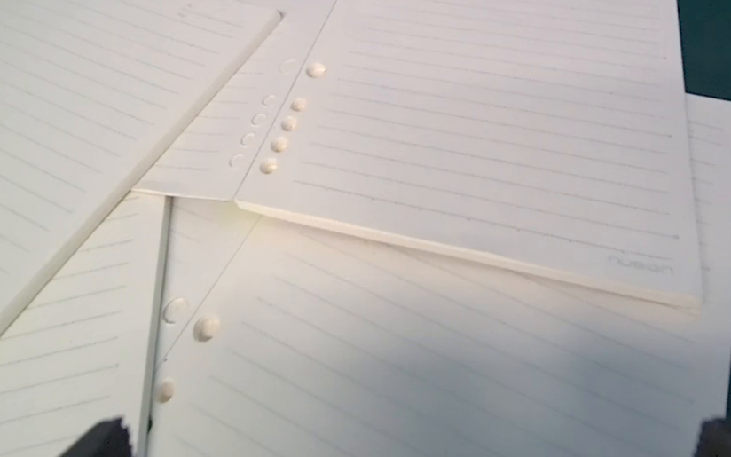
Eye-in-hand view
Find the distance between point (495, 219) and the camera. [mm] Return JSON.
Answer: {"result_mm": 207}
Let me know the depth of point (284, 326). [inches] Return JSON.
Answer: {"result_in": 7.7}
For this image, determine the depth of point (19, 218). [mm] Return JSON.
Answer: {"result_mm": 227}
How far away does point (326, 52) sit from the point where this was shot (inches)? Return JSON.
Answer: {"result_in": 10.2}
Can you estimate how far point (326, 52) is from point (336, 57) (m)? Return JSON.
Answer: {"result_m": 0.005}
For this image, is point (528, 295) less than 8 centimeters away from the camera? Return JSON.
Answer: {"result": false}
